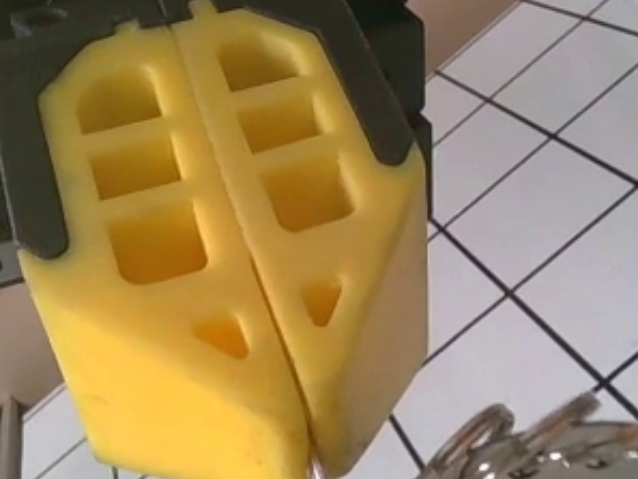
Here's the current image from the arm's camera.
[INFO] point <598, 9> depth estimate (mm): 670
[INFO] closest between point <419, 209> and point <402, 441>: point <419, 209>
[INFO] camera range to point <31, 269> (mm): 97
[INFO] est. distance point <402, 441> to point <293, 69> (mm): 385
[INFO] depth to point <293, 69> (mm): 120
[INFO] point <207, 278> z distance from camera (mm): 98
[INFO] measured distance point <31, 269> to point <207, 278> (mm): 20
[INFO] measured depth of point <151, 86> (mm): 117
